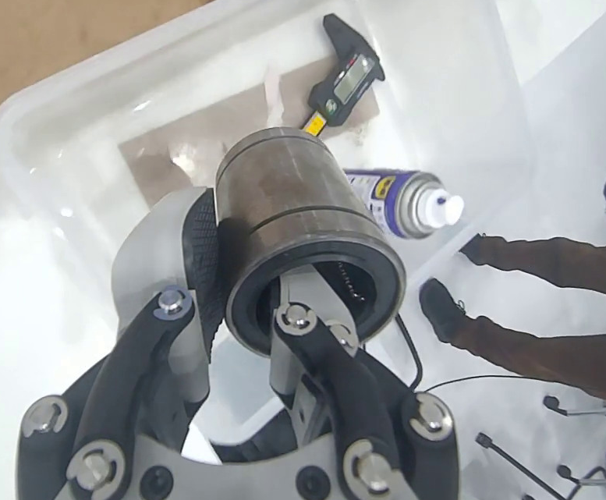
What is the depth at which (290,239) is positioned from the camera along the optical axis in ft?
0.350

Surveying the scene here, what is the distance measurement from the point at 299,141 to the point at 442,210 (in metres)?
0.118

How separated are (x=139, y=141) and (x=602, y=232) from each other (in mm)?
2388

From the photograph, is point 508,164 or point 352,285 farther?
point 508,164

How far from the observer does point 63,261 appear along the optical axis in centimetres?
22.2

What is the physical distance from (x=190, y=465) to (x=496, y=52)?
298 millimetres

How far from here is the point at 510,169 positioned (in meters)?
0.306

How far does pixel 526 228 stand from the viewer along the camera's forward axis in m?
1.693

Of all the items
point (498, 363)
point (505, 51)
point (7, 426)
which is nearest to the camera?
point (7, 426)

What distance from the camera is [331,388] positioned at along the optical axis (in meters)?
0.080

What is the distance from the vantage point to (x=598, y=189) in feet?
6.439

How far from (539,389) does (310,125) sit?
6.730ft

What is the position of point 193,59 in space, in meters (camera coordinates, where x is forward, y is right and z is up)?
(0.222, -0.069, 0.123)

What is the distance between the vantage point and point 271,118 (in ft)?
0.923

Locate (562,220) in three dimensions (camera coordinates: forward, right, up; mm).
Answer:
(1828, 1140, 136)

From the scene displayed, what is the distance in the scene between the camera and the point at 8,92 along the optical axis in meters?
0.185

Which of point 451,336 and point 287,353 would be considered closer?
point 287,353

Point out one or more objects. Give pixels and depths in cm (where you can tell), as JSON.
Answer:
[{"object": "dark steel cylindrical sleeve", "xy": [288, 196], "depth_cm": 11.9}, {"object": "yellow scale", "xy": [315, 124]}, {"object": "blue spray can", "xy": [389, 200], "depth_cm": 24.0}]
